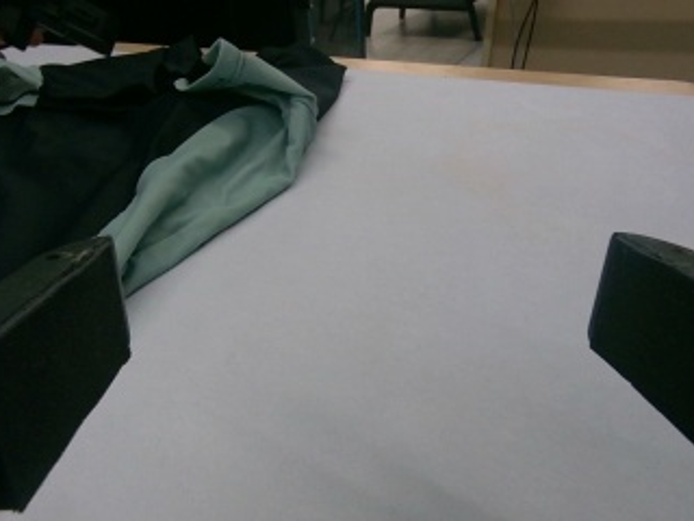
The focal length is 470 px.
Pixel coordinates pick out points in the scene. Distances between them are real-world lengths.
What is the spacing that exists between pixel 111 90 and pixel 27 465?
34.6cm

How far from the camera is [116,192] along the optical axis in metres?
0.259

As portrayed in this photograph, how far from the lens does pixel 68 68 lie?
361 mm

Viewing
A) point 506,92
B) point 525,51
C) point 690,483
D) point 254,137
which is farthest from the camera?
point 525,51

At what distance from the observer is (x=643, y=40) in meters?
1.270

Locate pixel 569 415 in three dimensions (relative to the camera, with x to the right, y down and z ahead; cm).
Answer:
(6.9, 4.8, 14.9)

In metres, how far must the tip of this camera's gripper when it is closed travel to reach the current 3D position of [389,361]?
0.066

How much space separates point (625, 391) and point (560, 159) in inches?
6.63

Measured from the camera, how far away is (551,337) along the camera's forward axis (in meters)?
0.174

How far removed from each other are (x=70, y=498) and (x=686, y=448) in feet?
0.590

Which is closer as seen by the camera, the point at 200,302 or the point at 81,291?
the point at 81,291

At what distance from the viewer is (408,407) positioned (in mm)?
155

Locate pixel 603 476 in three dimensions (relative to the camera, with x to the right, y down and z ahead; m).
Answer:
(0.071, 0.060, 0.133)

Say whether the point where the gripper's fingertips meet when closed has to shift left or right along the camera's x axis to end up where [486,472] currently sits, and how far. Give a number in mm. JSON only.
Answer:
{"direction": "right", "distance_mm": 36}

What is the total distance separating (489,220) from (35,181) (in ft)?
0.861

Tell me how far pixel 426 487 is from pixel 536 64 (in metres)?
1.524

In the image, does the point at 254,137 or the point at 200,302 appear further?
the point at 254,137

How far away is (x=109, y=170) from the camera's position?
28.2cm

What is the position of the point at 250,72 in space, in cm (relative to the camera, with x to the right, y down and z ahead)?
(-5.6, -10.8, 26.9)

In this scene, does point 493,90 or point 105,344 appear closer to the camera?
point 105,344

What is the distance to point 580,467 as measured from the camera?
0.136m

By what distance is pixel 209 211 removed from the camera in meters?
0.239

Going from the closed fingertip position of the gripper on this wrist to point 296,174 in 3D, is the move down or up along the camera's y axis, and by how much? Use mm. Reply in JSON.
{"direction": "up", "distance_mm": 59}

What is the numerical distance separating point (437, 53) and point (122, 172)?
3.016m

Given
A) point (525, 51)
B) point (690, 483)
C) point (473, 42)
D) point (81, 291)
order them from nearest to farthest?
1. point (81, 291)
2. point (690, 483)
3. point (525, 51)
4. point (473, 42)

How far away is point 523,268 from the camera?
0.680 feet

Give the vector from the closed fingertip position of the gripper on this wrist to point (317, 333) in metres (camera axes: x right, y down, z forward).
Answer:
(-0.015, 0.022, 0.071)
